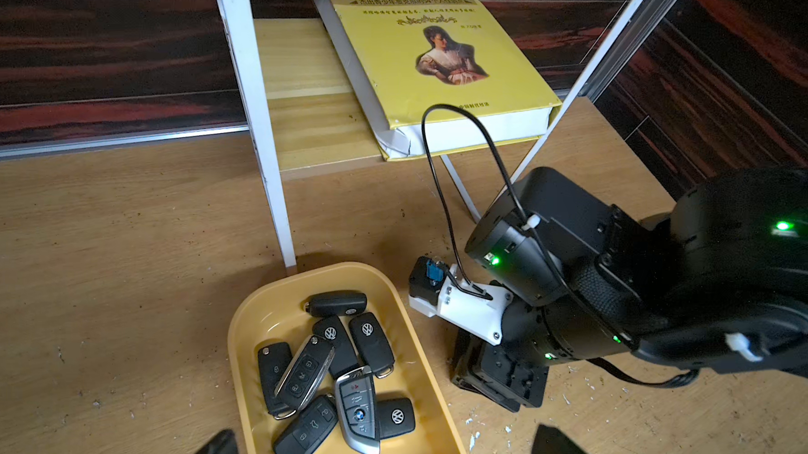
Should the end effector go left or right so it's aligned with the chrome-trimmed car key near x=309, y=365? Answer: left
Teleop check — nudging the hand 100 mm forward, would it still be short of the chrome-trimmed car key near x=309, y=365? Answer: yes
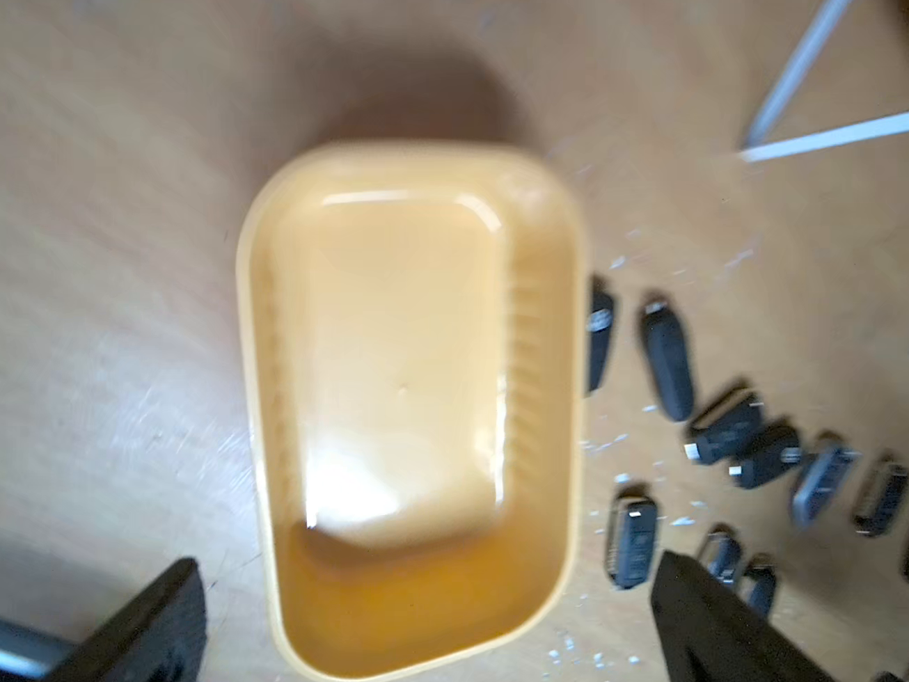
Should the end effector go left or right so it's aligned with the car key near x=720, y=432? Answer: right
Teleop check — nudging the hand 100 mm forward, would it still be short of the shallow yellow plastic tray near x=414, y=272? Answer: yes
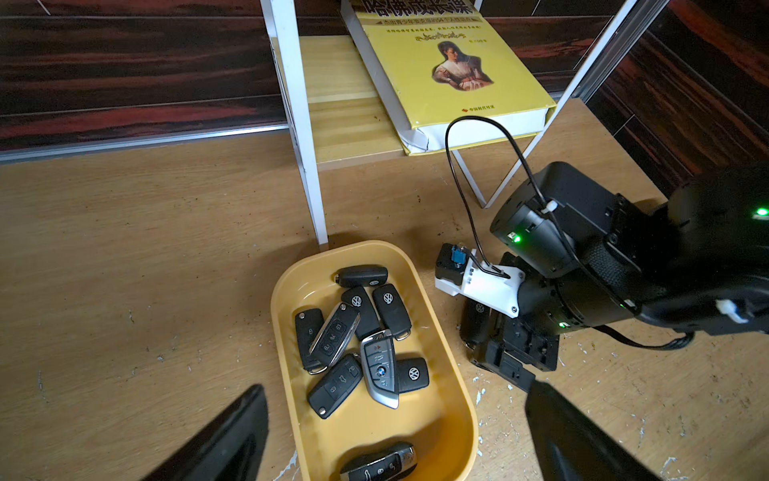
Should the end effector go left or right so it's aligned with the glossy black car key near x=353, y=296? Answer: left
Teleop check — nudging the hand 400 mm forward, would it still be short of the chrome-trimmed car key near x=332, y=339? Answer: no
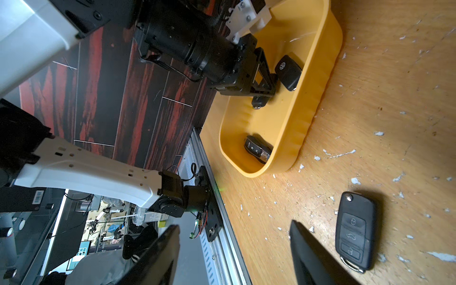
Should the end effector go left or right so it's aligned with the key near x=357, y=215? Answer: right
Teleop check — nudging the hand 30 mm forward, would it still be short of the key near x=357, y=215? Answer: yes
